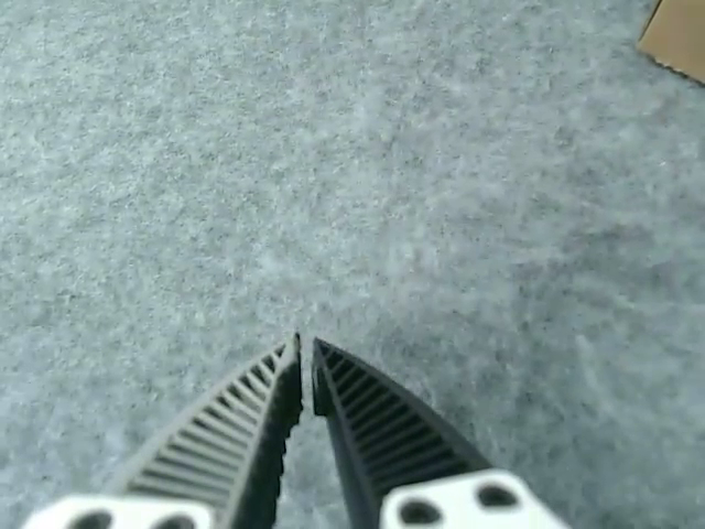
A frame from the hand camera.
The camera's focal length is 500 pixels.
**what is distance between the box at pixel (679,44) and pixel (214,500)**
~23.2 cm

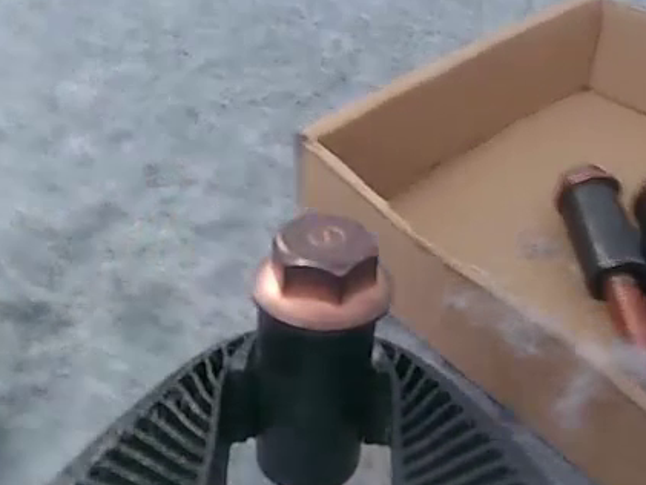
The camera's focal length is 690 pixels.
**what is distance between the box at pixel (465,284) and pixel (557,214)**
~7.6 cm

